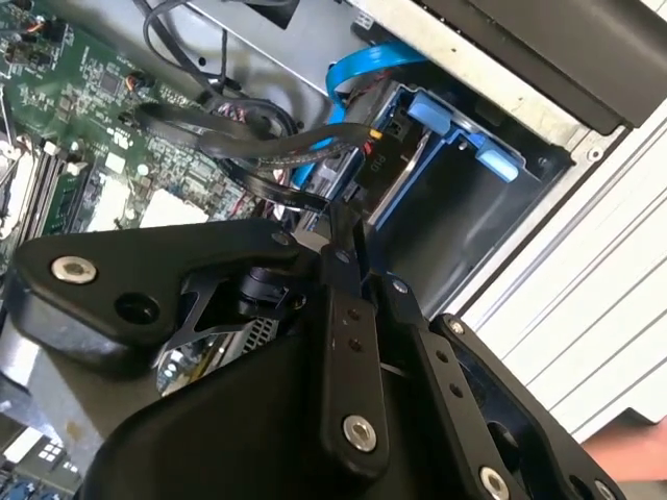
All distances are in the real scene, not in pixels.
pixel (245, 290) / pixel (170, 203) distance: 246 mm.
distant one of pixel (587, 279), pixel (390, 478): Pixel (587, 279).
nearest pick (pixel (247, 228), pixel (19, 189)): Pixel (247, 228).
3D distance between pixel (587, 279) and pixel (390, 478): 331 mm.
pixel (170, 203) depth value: 324 mm.
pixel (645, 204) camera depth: 303 mm.
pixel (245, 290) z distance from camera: 107 mm.
